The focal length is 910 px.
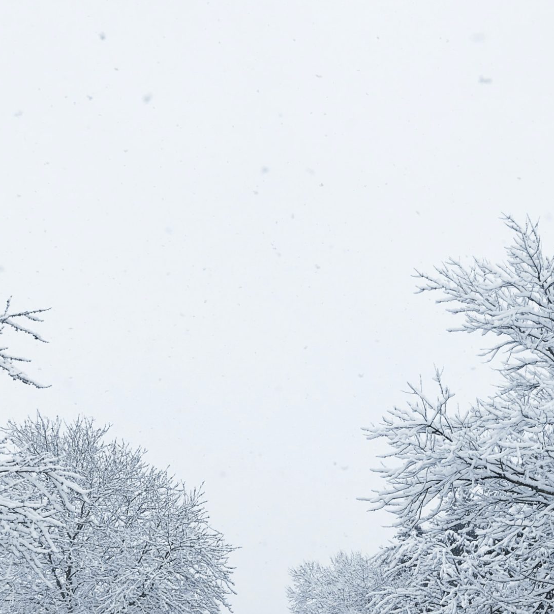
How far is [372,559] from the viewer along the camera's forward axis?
53.1 meters

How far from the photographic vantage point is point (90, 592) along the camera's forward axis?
30816 mm

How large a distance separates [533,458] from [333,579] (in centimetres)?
5734

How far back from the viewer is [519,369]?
53.2 ft

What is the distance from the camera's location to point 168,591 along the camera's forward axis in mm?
31731

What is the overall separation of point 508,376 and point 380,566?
4073 mm

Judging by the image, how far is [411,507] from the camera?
46.8ft

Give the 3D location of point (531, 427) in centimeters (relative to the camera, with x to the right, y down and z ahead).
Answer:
(381, 181, 1359)

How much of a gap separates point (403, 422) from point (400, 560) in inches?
89.9

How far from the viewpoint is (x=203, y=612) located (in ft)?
109

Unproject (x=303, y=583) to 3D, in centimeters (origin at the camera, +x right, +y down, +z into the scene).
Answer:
(215, 2275, 7406)

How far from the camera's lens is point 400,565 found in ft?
48.1

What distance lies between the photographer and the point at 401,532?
620 inches

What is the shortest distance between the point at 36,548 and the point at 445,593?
6382mm

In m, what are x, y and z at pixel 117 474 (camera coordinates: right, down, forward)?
(-6.02, 6.34, 33.97)

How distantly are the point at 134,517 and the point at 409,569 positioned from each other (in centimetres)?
1826

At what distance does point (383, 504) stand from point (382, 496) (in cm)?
16

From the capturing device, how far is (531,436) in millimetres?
13550
